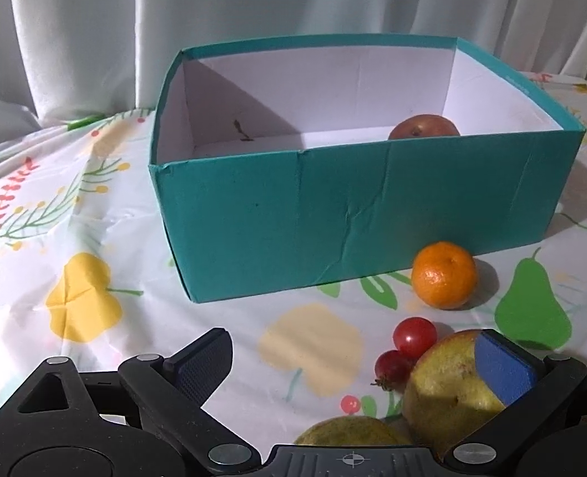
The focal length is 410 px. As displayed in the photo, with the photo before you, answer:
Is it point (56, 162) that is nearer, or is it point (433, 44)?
point (433, 44)

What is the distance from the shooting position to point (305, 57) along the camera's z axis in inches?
14.71

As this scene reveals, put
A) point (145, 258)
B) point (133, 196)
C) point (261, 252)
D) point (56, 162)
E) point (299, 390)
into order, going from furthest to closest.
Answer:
point (56, 162)
point (133, 196)
point (145, 258)
point (261, 252)
point (299, 390)

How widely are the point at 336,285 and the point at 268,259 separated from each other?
0.055 meters

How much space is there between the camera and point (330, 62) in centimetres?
38.0

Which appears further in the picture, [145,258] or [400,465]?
[145,258]

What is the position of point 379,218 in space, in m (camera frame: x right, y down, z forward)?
(0.052, -0.012, 0.249)

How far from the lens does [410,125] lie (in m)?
0.339

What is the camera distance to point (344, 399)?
8.69 inches

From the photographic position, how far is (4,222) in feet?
1.137

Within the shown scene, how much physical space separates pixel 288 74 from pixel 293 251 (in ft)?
0.691

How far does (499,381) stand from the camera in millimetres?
108

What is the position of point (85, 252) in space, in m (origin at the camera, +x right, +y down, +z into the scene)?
(-0.164, 0.011, 0.296)

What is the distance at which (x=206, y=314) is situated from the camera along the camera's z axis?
0.267 meters

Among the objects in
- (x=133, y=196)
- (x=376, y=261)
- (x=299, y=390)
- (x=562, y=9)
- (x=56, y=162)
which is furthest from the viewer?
(x=562, y=9)

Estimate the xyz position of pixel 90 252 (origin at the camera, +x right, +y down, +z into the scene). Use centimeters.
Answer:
(-16.0, 1.1, 29.8)

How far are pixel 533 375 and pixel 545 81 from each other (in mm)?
647

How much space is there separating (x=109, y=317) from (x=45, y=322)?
2.34 inches

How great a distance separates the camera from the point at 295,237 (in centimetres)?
24.6

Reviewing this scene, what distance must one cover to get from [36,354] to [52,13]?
353 mm

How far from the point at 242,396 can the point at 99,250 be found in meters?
0.169

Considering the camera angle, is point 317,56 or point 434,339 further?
point 317,56

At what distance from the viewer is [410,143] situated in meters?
0.214
